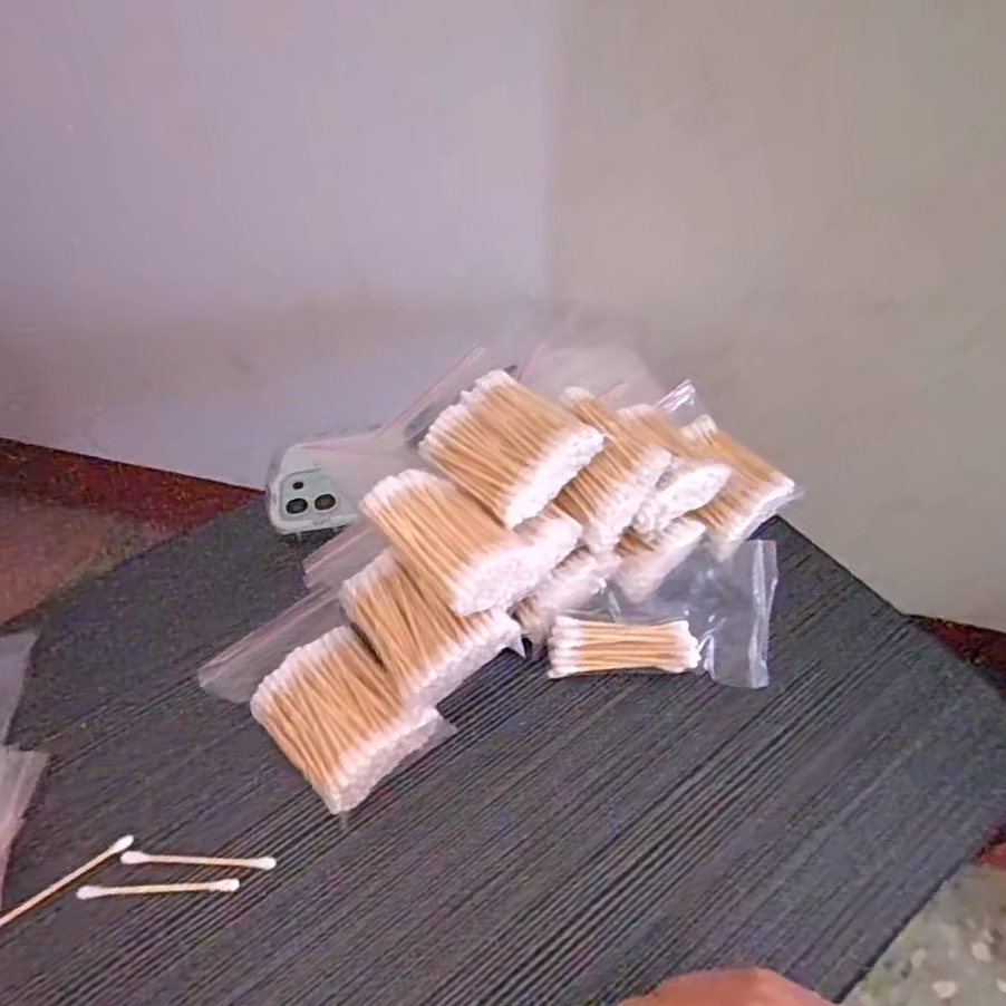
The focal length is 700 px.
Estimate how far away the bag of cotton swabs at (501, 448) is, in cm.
35.9
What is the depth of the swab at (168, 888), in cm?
31.1
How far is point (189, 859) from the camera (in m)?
0.32
